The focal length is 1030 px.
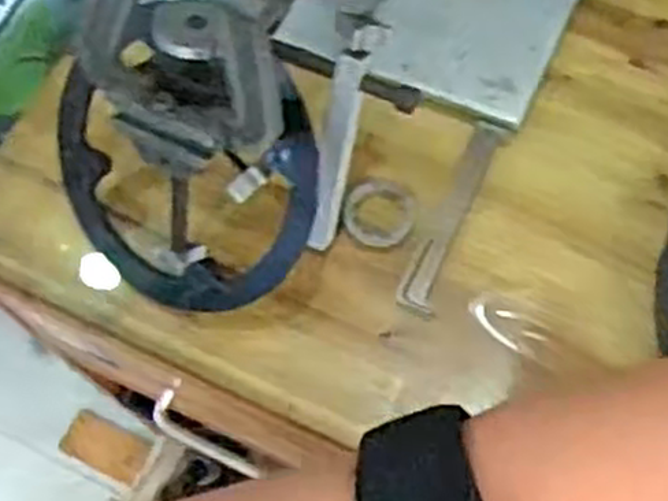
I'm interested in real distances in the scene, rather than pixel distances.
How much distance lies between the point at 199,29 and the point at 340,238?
165 mm

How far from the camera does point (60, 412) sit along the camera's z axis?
162.1 centimetres

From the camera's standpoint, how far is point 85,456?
4.892ft

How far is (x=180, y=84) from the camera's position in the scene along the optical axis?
57.2 cm

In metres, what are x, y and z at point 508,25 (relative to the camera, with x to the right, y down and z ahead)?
(0.118, -0.152, 0.688)

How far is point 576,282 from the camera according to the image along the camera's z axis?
0.619m

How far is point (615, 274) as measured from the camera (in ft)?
2.029

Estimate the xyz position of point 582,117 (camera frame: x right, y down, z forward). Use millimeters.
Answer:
(163, -88, 668)

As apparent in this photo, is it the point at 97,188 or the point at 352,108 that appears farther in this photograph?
the point at 97,188

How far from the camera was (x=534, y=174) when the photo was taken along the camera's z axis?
0.652 m

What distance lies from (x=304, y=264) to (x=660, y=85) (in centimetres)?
26.9

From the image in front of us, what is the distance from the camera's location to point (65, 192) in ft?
2.219

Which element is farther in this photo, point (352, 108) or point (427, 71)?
point (427, 71)

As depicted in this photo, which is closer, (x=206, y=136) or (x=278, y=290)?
(x=206, y=136)

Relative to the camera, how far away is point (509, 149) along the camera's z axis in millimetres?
659

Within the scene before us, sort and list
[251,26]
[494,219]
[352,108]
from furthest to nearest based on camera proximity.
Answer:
1. [494,219]
2. [352,108]
3. [251,26]

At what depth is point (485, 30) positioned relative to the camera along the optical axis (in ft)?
2.251

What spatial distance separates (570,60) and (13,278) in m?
0.398

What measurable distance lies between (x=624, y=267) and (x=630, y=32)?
0.174 meters

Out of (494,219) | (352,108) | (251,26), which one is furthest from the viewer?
(494,219)

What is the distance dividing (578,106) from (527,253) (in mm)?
114

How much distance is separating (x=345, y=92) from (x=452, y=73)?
113mm

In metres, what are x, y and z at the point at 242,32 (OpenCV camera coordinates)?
(-0.044, -0.106, 0.497)
